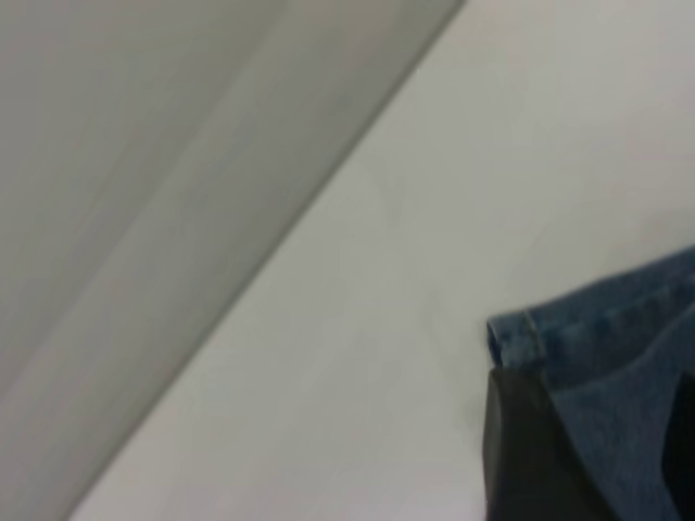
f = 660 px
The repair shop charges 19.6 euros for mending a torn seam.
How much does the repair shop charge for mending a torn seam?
It charges 19.6 euros.

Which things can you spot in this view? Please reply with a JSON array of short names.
["blue fabric", "dark gripper fingers", "pale surface", "grey diagonal band"]

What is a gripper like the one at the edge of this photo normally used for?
It is used for grasping and moving objects.

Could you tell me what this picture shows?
A close, slightly blurry view shows a piece of blue fabric with a stitched edge on a pale surface, with dark gripper fingers near it and a grey band running diagonally across the upper left.

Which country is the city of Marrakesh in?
Marrakesh is in Morocco.

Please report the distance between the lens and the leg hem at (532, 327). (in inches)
12.4 inches

